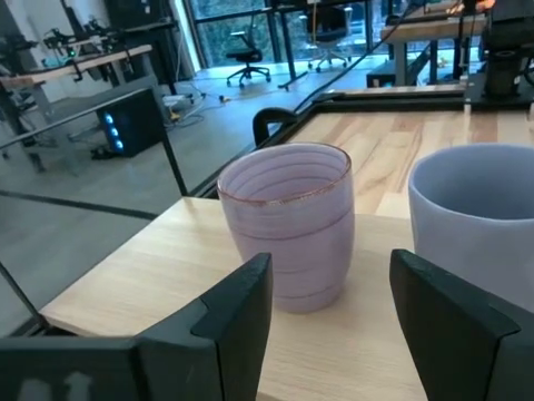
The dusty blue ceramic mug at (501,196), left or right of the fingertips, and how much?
right by 4.8 inches
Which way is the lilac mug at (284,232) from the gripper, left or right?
left
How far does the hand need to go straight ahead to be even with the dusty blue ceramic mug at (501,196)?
4.8 inches
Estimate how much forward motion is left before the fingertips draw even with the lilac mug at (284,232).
3.7 inches
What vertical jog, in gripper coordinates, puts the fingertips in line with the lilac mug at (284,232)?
down by 1.2 inches
